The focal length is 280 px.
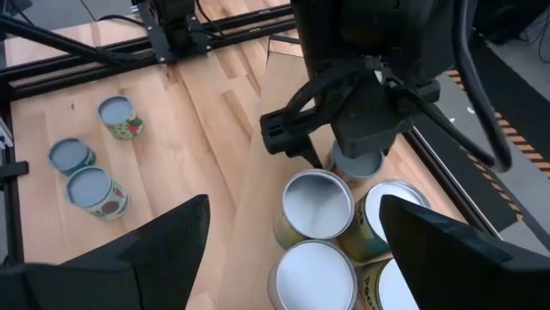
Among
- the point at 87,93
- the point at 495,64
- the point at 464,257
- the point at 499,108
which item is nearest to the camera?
the point at 464,257

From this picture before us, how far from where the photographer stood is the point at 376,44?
0.191 metres

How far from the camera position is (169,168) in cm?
52.3

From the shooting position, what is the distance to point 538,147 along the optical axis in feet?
5.558

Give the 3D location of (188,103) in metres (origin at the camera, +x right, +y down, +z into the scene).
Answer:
(-0.180, -0.113, 0.593)

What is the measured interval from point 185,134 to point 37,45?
0.416 m

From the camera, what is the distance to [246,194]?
0.361 m

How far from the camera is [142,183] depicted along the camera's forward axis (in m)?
0.505

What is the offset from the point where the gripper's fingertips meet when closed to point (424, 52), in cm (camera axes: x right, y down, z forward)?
(8.4, -8.3, 6.4)

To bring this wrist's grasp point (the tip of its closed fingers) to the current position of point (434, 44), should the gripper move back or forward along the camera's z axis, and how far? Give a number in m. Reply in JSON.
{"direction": "forward", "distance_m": 0.065}

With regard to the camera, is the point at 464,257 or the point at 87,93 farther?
the point at 87,93

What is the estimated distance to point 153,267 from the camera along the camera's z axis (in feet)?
0.217

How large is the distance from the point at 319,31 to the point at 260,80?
0.421 metres

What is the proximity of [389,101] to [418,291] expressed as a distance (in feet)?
0.613

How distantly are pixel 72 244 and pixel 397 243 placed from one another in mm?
522

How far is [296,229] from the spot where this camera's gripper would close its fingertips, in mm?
145

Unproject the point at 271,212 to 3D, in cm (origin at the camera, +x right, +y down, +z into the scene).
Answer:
(-0.3, 6.9, 35.3)

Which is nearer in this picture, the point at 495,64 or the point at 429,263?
the point at 429,263

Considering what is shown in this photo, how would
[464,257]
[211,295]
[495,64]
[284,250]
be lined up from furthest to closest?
[495,64] → [211,295] → [284,250] → [464,257]

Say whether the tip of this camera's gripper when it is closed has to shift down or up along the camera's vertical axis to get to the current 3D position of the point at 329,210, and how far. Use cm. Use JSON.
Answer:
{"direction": "down", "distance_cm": 3.2}

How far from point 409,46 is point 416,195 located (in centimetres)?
16.0

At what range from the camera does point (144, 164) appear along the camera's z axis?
523 mm

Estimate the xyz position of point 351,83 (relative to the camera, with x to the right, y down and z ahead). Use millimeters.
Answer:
(69, -64, 247)

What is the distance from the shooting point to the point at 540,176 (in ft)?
5.218

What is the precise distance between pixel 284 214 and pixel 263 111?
0.677 feet

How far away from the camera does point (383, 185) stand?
0.277 m

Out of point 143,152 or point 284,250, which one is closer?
point 284,250
